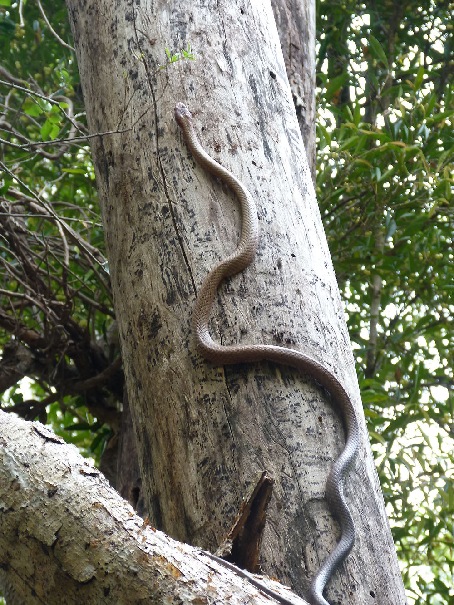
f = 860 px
Physically, the small green sprout is about 0.05 meters in length.
